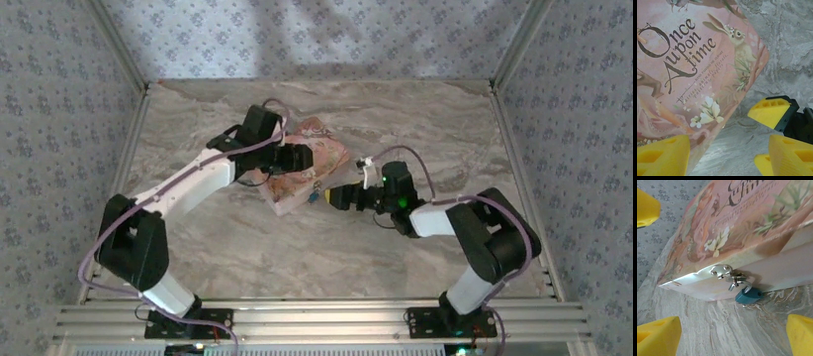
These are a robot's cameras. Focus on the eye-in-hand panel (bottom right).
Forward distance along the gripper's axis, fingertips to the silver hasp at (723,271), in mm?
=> 43
